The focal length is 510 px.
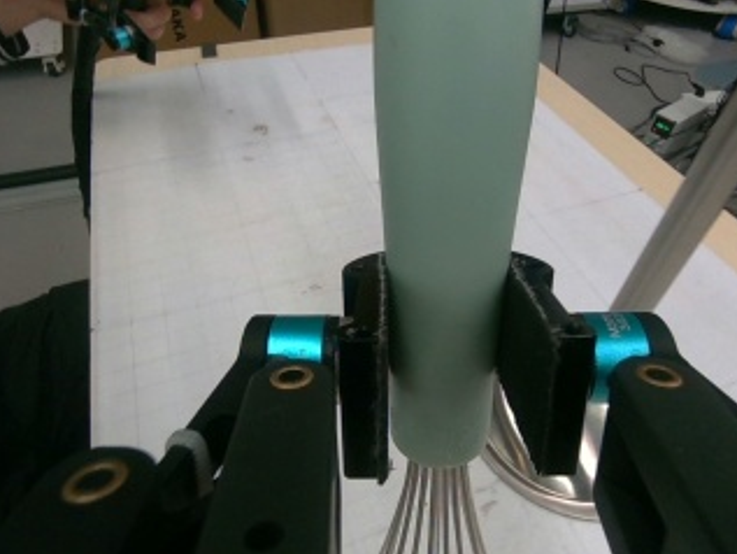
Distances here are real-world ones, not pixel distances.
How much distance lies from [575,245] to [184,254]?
1.087 ft

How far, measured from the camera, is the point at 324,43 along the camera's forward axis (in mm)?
739

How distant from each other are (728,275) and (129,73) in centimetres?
69.0

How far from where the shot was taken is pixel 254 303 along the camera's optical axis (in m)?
0.386

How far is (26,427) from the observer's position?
462 mm

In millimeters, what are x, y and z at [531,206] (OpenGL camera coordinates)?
(153, 67, -470)

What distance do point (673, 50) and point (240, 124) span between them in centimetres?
231.0

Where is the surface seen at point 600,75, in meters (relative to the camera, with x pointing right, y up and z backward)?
(0.950, 0.823, -2.015)

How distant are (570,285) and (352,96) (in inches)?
13.84

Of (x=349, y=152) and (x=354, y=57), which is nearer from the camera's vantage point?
(x=349, y=152)

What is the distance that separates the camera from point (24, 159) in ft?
5.117

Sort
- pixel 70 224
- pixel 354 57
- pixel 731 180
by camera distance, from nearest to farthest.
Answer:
pixel 731 180 → pixel 354 57 → pixel 70 224

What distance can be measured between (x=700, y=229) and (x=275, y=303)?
11.02 inches

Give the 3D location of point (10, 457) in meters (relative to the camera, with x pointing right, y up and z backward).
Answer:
(-0.301, -0.152, -0.436)

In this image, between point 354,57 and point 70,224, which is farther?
point 70,224

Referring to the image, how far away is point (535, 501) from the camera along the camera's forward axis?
11.20 inches

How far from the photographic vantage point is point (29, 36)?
1.937 m

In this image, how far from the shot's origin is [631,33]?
2.293 m

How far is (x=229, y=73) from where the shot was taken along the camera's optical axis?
637 millimetres

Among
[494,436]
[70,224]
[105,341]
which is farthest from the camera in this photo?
[70,224]

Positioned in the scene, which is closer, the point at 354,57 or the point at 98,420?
the point at 98,420

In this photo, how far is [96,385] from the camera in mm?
338

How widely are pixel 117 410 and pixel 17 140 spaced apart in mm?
1693
